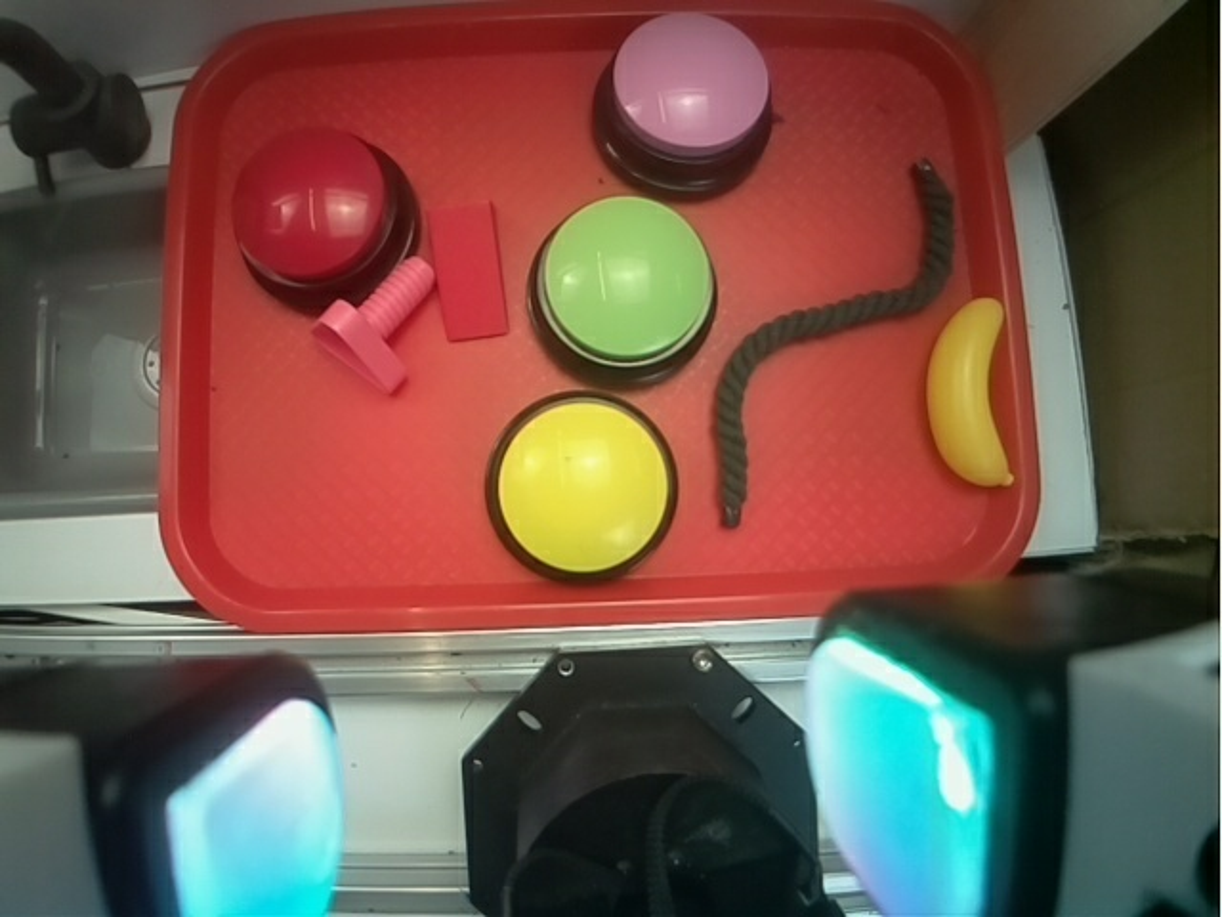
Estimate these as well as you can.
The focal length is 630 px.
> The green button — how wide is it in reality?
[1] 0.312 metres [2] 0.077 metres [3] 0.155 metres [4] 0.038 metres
[2] 0.077 metres
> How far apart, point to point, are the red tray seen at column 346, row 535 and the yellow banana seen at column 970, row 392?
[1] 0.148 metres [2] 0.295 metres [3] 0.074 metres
[2] 0.295 metres
